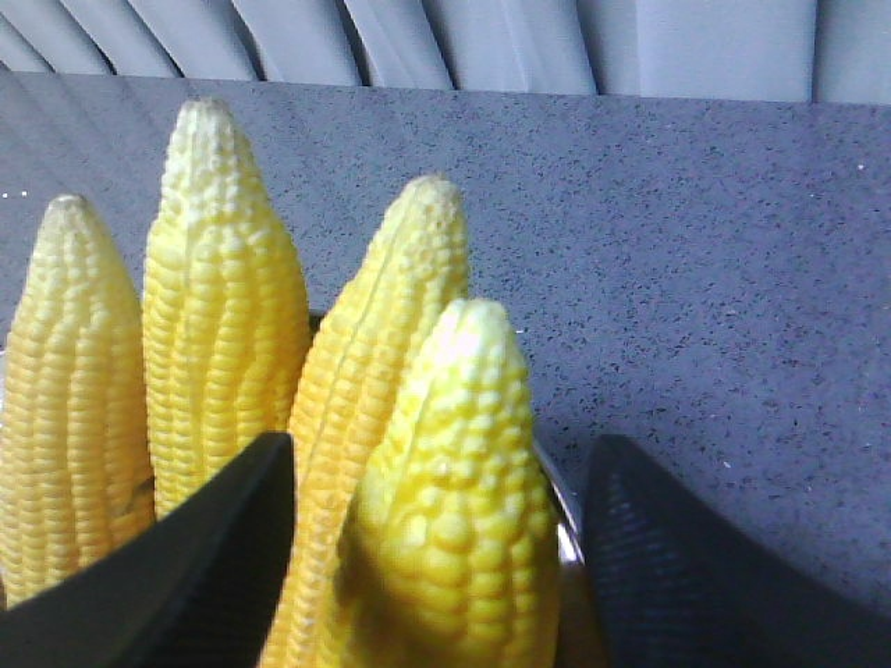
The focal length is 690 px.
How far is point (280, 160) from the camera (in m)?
0.56
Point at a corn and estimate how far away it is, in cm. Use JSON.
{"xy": [227, 312], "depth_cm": 17.4}
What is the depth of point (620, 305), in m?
0.36
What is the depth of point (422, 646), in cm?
11.4
